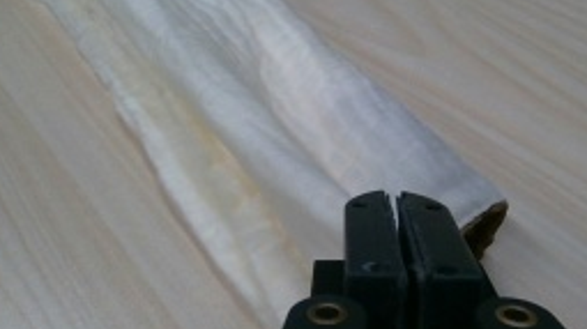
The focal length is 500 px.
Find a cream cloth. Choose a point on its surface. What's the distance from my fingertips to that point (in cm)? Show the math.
Where the fingertips would meet: at (381, 224), depth ≈ 11.2 cm
Cream cloth: at (272, 134), depth ≈ 14.9 cm
Ahead = object depth − fingertip depth = 14.9 − 11.2 = 3.7 cm
Right of the fingertips ≈ -2.9 cm
Down from the fingertips ≈ -2.5 cm
Total distance = √(ahead² + right² + down²) = √(3.7² + (-2.9)² + (-2.5)²) = 5.3 cm
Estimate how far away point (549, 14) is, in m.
0.206
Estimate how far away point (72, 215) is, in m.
0.165
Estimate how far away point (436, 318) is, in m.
0.072
